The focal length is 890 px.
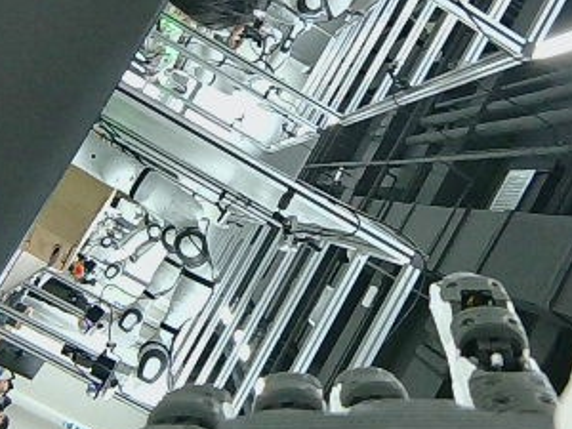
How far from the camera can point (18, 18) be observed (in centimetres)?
63.6

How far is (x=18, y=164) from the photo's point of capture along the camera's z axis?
635mm

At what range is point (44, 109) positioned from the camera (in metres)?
0.637

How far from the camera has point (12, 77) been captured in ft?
2.083

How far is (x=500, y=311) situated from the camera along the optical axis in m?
0.194
